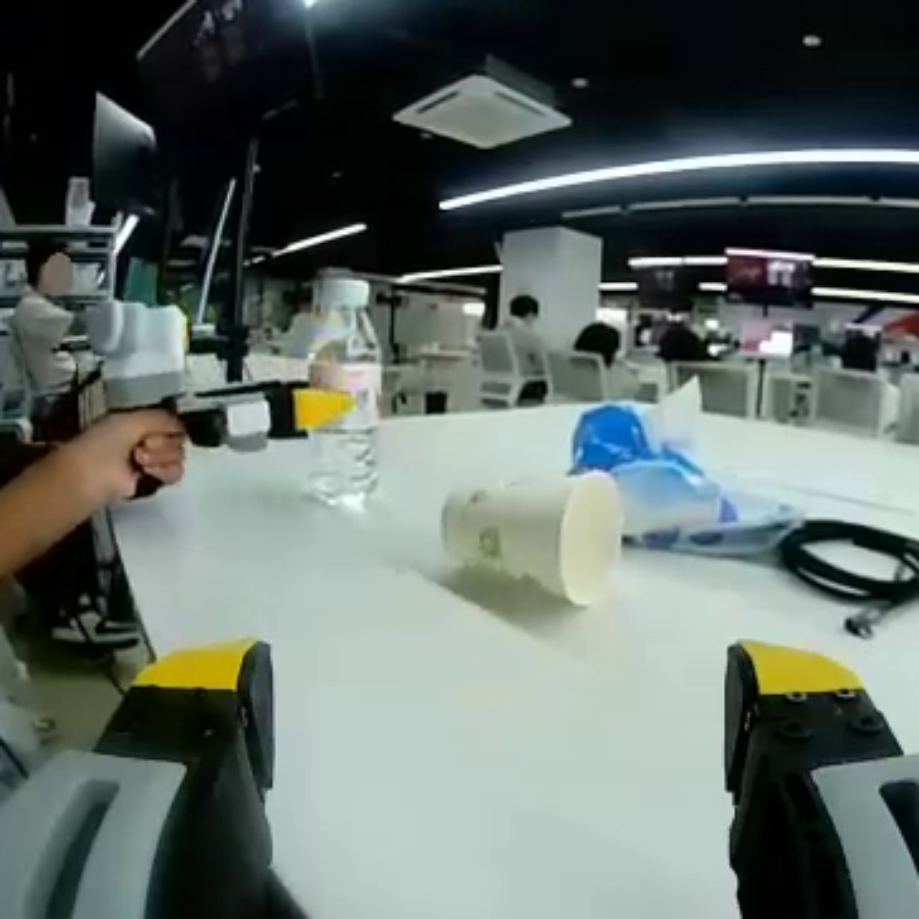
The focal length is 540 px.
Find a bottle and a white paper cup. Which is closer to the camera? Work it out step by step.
Bottle: at (347, 359), depth: about 40.5 cm
White paper cup: at (549, 531), depth: about 27.0 cm
Comparison: 27.0 < 40.5
Answer: white paper cup
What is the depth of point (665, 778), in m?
0.146
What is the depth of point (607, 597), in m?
0.293
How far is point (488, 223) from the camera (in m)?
5.168
